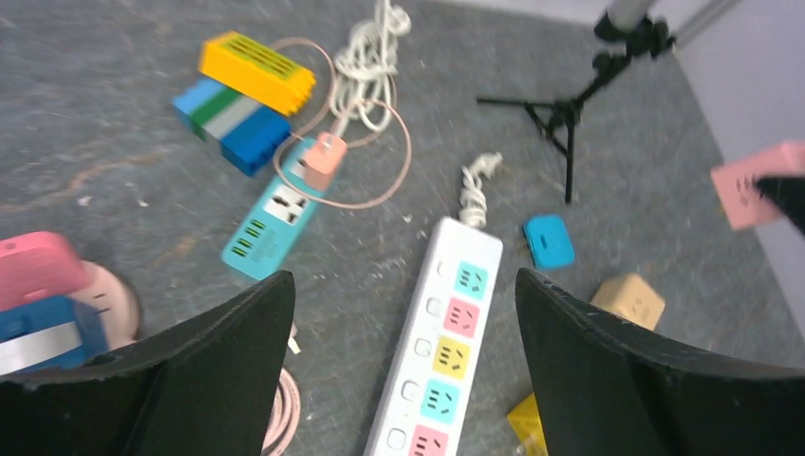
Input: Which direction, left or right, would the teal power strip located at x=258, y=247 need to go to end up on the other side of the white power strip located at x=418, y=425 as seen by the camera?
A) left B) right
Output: B)
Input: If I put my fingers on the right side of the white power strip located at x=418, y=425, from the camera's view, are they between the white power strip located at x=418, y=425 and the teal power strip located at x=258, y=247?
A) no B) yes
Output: A)
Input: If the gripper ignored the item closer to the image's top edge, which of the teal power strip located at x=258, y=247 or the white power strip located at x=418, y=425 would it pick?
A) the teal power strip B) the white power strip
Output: B)
